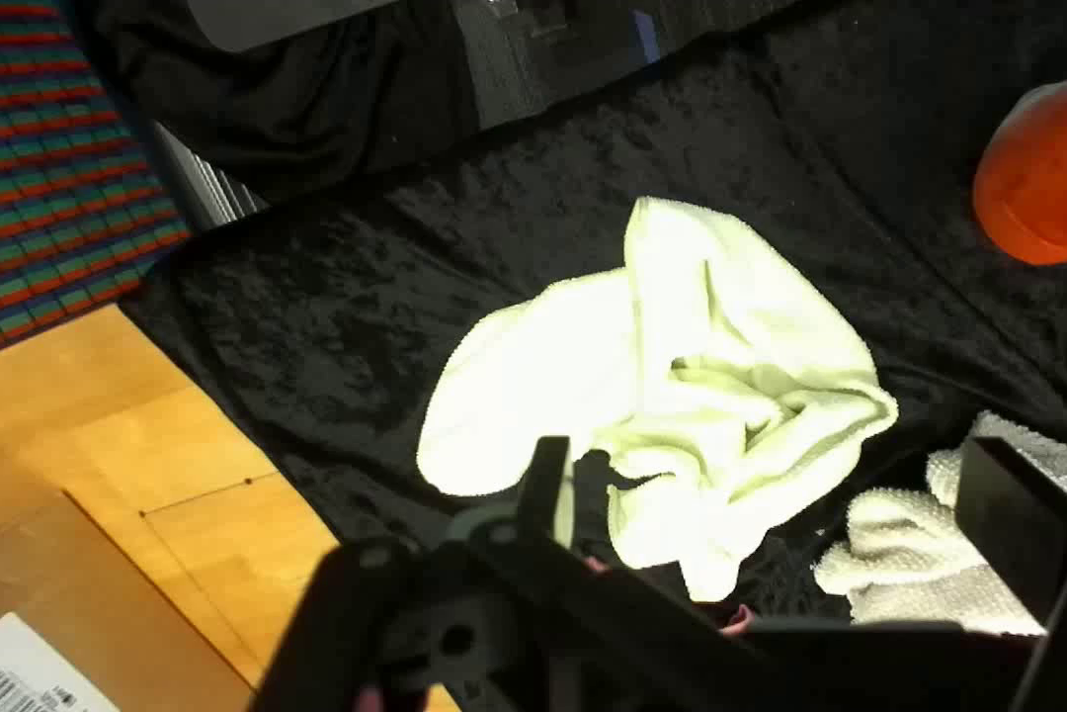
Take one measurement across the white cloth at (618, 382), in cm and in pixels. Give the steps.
Actual size ≈ 19.6 cm
Edge pixels: (534, 299), (767, 528)
Apparent size = √((767 − 534)² + (528 − 299)²) = 327 px
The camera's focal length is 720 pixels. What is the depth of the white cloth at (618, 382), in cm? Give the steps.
Depth = focal length × actual size ÷ apparent size = 720 × 19.6 ÷ 327 = 43.2 cm
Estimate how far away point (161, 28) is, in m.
1.303
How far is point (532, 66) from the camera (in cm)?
124.9
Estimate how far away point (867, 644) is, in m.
0.092
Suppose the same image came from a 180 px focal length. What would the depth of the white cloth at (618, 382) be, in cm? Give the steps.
Depth = focal length × actual size ÷ apparent size = 180 × 19.6 ÷ 327 = 10.8 cm
